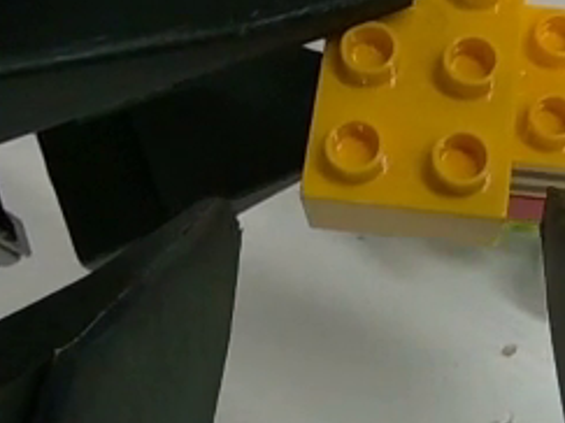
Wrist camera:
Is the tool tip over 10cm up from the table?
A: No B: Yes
B
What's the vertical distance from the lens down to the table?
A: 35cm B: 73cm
A
